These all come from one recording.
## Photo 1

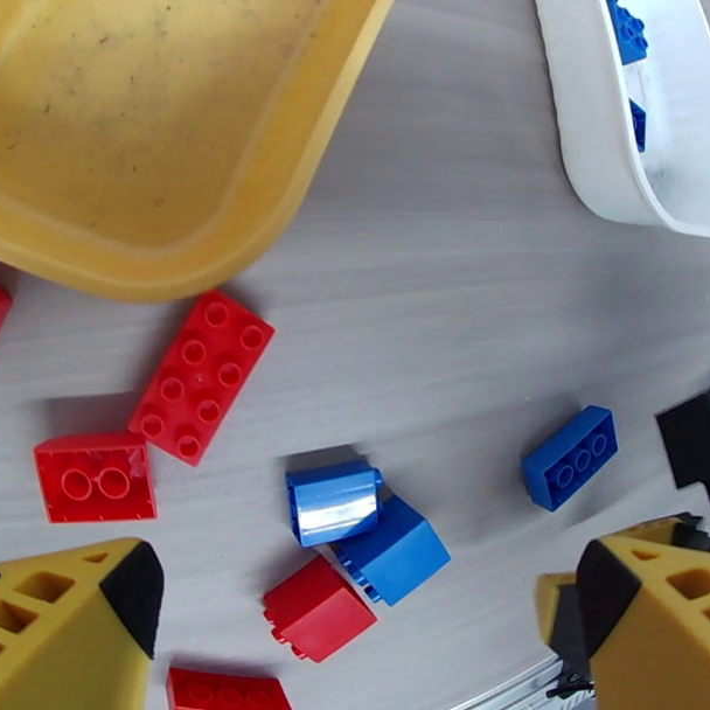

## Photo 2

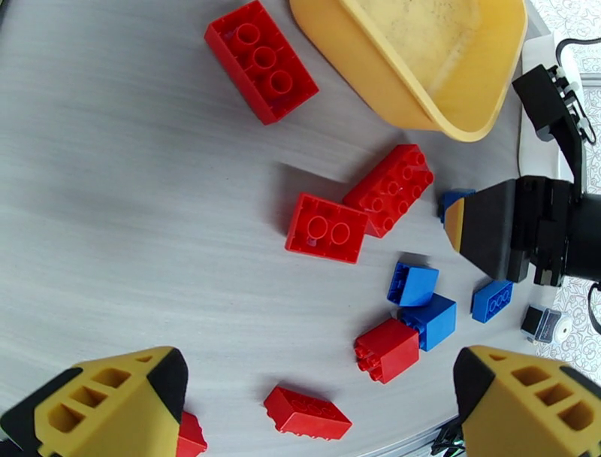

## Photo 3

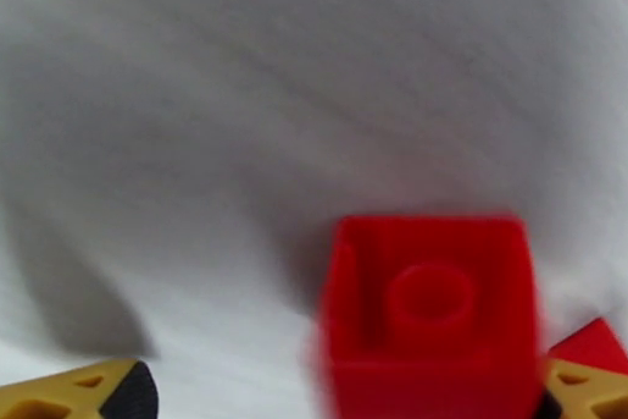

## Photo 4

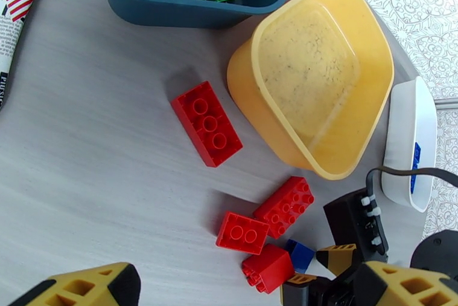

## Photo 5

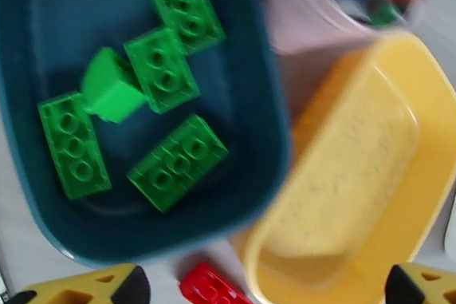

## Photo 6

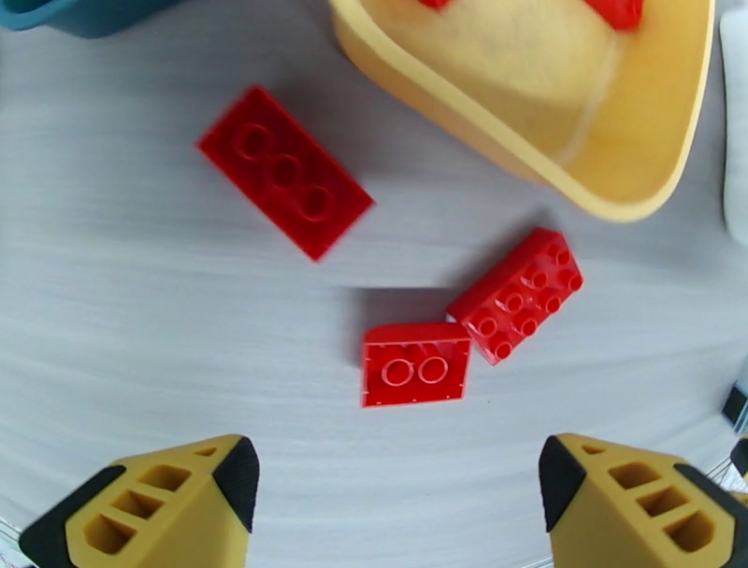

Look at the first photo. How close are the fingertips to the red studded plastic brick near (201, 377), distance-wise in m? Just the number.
0.112
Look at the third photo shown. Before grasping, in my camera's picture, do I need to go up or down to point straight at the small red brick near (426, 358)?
up
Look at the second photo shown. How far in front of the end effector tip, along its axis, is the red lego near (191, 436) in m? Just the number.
0.014
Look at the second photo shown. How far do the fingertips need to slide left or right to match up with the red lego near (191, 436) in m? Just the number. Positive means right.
-0.077
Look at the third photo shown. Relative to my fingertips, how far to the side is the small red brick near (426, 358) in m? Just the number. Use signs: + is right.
+0.013
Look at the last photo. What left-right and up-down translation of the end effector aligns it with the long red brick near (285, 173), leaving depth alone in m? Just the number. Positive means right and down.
(-0.038, -0.055)
